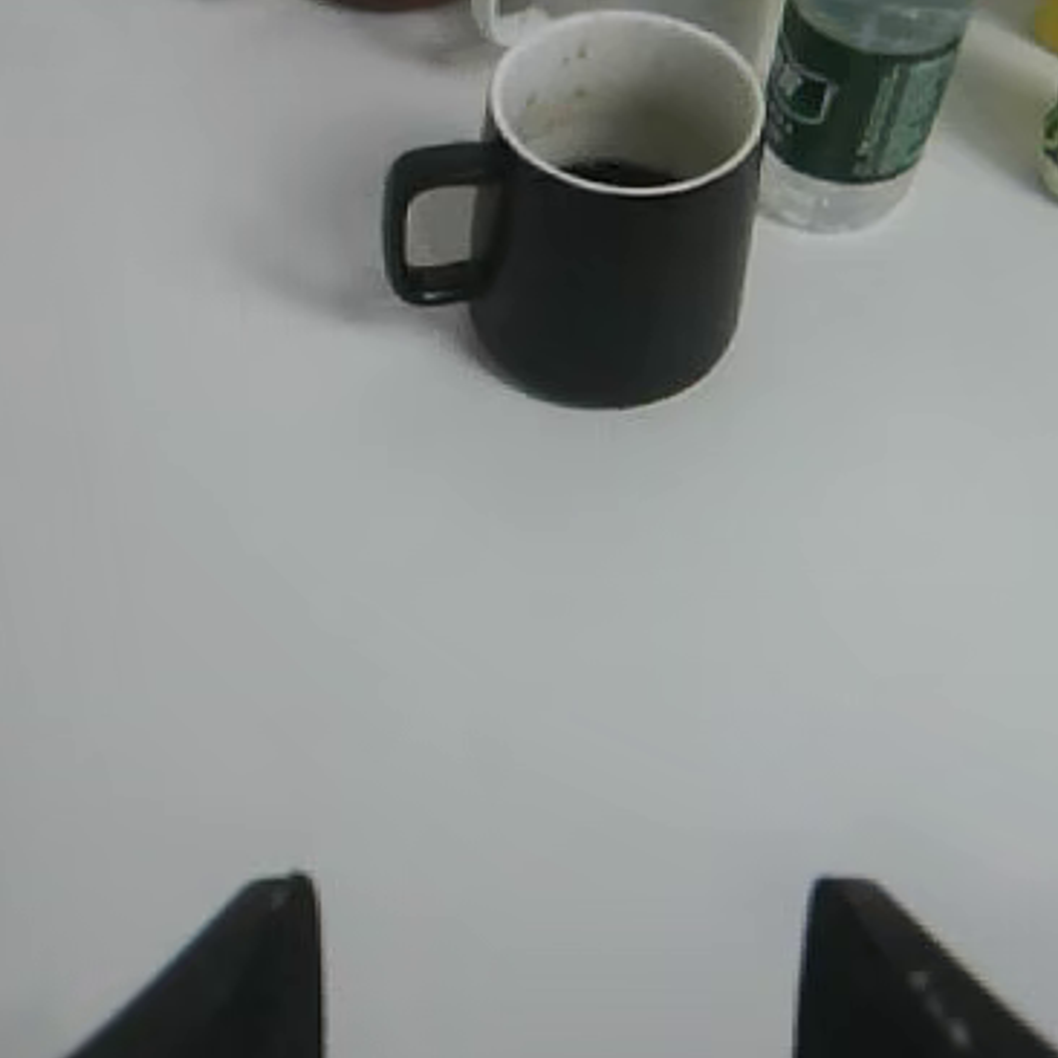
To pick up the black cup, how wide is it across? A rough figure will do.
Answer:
about 4 inches
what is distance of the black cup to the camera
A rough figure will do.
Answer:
about 16 inches
